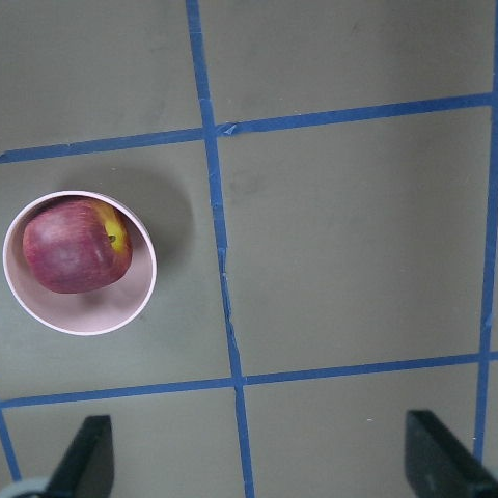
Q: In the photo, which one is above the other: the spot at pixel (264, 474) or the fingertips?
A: The fingertips appear above the spot at pixel (264, 474) in the photo.
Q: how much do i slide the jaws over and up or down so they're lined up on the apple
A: To line the gripper up with the apple, it should move 0.119 m left and 0.044 m up.
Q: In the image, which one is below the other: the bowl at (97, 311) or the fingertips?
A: In the image, the fingertips are below the bowl at (97, 311).
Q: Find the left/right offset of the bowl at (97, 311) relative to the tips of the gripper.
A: Measured sideways from the fingers, the position of the bowl is 0.119 m left.
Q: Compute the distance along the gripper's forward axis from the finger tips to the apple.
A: Measured along the approach axis, the fingertips are short of the apple by 0.197 m.
